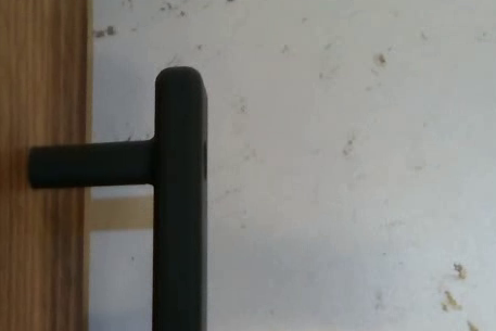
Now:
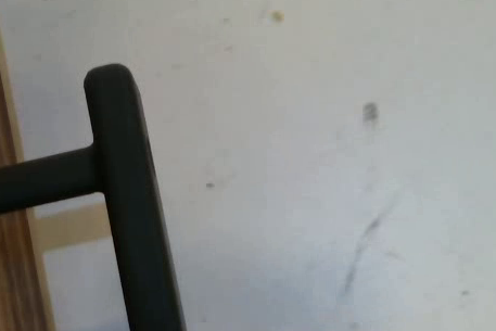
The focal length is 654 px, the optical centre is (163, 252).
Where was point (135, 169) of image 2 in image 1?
moved
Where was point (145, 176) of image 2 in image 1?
moved
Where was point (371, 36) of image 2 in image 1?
out of view
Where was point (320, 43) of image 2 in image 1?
out of view
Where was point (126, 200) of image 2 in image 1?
moved
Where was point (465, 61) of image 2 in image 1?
out of view
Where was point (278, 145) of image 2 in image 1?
out of view
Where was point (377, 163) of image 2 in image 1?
out of view
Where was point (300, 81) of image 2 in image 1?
out of view
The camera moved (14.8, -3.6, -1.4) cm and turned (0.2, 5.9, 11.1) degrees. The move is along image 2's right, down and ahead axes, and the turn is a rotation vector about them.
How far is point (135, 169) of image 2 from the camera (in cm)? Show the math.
In image 1: it moved, so can't triangulate
Estimated depth ~ 17.4 cm
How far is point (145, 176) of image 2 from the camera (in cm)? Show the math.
In image 1: it moved, so can't triangulate
Estimated depth ~ 17.4 cm
